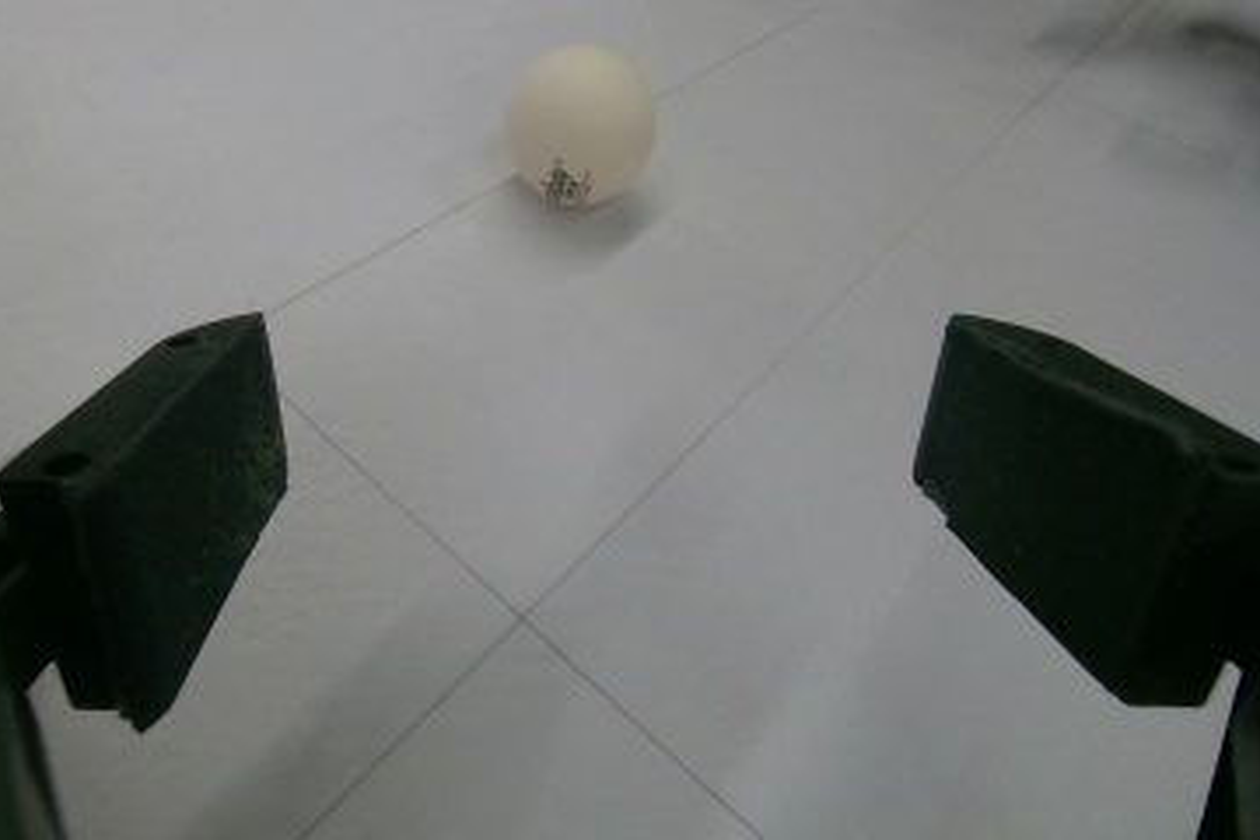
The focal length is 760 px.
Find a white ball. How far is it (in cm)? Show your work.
Position in the image: (582, 113)
Endpoints: (581, 47), (581, 204)
Apparent size = 204 - 47 = 157 px
Real size ≈ 3.8 cm
Distance from the camera = focal length · real size / apparent size = 760 · 3.8 / 157 = 18.4 cm
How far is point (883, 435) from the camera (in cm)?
17.2
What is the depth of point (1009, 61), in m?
0.309
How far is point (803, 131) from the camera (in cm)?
25.1
